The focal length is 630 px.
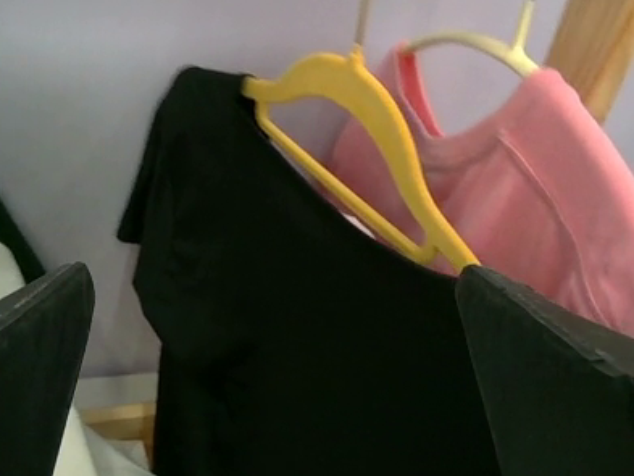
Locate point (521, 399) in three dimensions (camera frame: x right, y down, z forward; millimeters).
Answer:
(37, 29, 118)

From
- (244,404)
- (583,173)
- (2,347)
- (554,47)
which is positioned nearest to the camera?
(2,347)

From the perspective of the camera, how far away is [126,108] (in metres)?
0.494

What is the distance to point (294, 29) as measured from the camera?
482mm

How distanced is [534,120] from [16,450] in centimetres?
25.2

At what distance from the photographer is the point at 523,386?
0.117 meters

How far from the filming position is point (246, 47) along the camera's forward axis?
1.584 feet

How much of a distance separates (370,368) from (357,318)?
0.099 feet

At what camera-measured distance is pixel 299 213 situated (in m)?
0.344

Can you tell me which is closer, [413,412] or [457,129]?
[413,412]

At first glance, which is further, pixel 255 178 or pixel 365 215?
pixel 255 178

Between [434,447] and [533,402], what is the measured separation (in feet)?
0.746

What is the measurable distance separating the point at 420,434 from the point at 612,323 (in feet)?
0.422

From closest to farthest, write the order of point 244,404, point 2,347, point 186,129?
point 2,347, point 186,129, point 244,404

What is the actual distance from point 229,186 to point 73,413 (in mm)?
232

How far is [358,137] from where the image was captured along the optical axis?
47.7 cm

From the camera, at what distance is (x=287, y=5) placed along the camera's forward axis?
46.7cm

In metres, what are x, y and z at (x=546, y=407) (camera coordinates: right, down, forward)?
(0.038, 0.028, 0.108)

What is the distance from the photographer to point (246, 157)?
0.383 meters

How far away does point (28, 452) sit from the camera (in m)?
0.112

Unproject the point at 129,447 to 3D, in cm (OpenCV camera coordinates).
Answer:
(-18.1, 20.1, 60.7)

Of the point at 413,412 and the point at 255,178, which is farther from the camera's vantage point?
the point at 255,178

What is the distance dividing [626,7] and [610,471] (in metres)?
0.279
